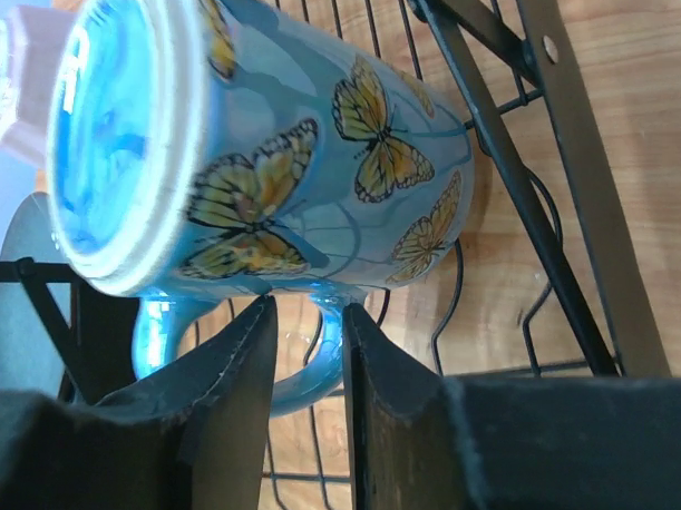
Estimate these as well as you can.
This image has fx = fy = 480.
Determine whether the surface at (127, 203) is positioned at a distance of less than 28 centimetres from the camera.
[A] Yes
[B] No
A
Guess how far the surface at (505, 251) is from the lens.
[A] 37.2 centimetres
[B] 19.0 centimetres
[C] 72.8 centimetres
B
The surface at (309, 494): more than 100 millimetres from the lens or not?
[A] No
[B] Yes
B
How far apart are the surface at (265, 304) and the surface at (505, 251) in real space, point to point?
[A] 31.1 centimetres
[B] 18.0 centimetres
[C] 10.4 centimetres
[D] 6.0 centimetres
C
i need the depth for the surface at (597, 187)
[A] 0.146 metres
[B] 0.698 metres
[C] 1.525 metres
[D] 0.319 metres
A
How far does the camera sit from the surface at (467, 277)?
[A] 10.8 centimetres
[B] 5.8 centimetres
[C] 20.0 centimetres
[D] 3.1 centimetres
C
